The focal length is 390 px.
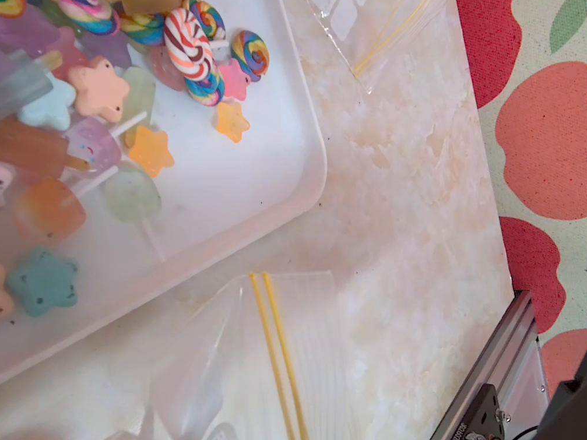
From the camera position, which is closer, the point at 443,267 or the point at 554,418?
the point at 554,418

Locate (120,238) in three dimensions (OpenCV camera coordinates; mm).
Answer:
(-75, 8, 168)

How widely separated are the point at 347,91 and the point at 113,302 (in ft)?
0.742

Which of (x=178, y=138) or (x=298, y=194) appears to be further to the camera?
(x=298, y=194)

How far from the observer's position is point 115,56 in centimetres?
17.1

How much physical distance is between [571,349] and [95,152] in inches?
26.45

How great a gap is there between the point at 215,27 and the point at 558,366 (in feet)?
2.155

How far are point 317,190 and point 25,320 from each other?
0.168 meters

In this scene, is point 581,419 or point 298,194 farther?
point 298,194

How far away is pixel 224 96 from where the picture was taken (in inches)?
8.48

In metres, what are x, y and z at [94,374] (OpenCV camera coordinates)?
(-0.083, 0.061, 0.158)

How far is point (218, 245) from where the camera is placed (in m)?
0.204

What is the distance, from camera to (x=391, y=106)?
355mm

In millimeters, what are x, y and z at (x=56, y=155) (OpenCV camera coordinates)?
(-90, -22, 149)

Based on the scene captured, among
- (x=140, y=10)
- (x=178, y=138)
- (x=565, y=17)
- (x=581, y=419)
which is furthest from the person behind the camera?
(x=565, y=17)

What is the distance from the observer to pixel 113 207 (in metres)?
0.167

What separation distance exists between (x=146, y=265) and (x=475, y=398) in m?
0.386

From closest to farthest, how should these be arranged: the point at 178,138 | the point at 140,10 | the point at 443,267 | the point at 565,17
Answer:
the point at 140,10 → the point at 178,138 → the point at 443,267 → the point at 565,17

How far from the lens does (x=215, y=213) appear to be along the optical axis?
206 millimetres

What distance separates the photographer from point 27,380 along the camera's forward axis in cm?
14.1

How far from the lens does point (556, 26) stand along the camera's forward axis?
0.495 metres

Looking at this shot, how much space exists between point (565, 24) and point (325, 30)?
1.205ft

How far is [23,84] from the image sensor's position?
0.450 ft
